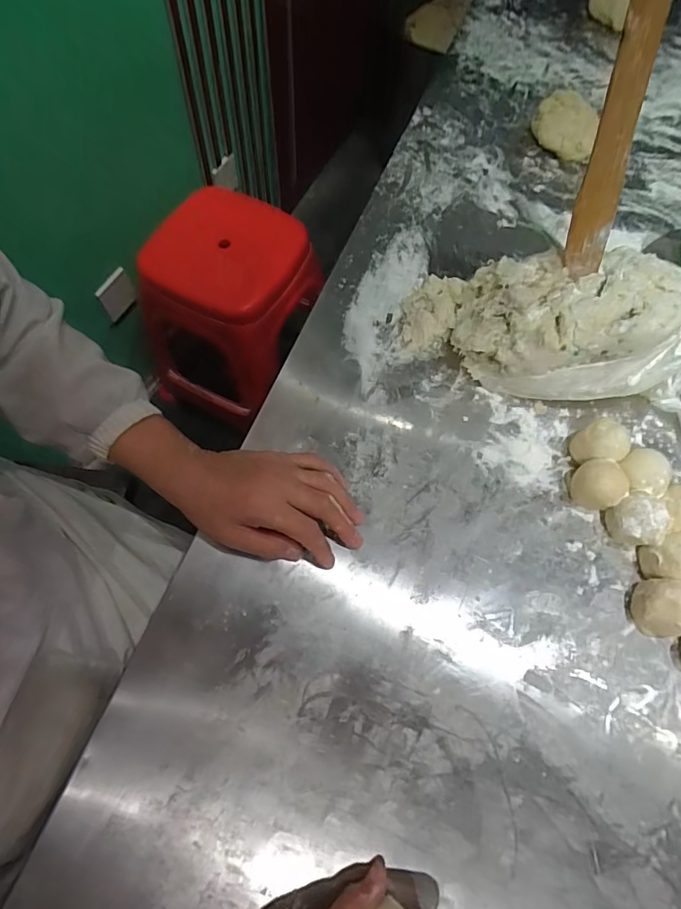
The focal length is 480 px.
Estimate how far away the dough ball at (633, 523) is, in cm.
42.4
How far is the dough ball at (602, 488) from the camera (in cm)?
43.7
